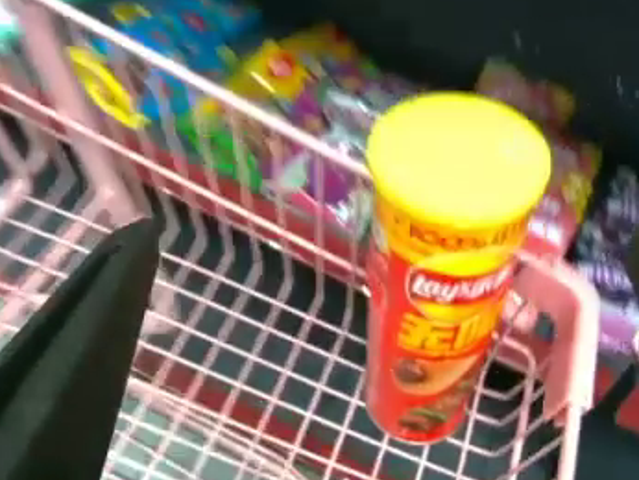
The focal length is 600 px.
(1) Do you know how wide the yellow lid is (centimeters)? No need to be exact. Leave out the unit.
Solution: 7
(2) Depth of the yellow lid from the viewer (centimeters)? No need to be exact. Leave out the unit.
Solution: 22
